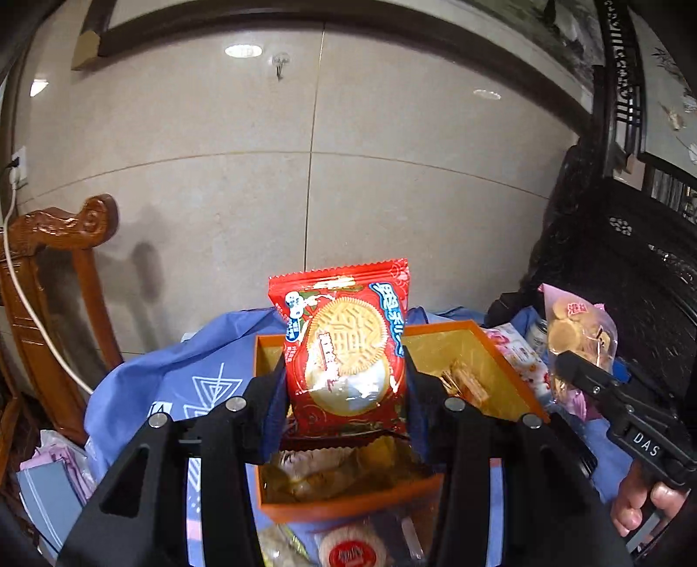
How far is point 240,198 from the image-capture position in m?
0.364

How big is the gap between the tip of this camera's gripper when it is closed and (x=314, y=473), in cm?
21.0

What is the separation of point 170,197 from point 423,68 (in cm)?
44.0

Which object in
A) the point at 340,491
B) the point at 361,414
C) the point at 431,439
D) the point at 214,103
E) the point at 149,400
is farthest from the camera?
the point at 149,400

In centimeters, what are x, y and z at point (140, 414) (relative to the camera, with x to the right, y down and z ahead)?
(-32.3, 20.0, 29.6)

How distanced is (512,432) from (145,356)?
442 mm

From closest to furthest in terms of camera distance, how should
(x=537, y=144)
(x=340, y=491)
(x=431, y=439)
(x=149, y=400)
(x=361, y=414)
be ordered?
(x=431, y=439), (x=361, y=414), (x=340, y=491), (x=149, y=400), (x=537, y=144)

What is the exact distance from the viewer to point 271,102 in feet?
0.979

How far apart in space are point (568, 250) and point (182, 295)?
79.3cm

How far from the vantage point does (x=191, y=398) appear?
1.119 feet

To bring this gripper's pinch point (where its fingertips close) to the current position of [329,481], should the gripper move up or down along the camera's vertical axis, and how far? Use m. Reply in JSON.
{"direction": "down", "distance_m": 0.184}

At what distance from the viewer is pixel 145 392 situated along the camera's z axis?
0.318 m

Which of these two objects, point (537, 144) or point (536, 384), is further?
point (537, 144)

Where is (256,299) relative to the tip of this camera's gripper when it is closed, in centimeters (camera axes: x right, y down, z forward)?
(-15.6, -1.4, 33.0)

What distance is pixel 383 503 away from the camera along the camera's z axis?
19.8 cm

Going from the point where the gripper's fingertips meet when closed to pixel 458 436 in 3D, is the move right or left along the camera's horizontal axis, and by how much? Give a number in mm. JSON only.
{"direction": "right", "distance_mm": 32}

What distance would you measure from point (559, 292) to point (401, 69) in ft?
1.208

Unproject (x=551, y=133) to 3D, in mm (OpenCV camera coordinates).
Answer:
(445, -331, 374)

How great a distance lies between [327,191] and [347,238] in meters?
0.085

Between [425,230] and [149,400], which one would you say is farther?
[425,230]

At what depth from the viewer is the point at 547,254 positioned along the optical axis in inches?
16.77

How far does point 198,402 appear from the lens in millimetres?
339

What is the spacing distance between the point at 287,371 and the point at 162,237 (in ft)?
1.321

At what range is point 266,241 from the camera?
1.342ft

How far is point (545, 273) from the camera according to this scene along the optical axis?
45.1 centimetres

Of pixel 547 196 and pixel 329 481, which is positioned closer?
pixel 329 481

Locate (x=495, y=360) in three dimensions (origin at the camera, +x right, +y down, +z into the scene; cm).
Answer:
(22.3, 10.8, 34.3)
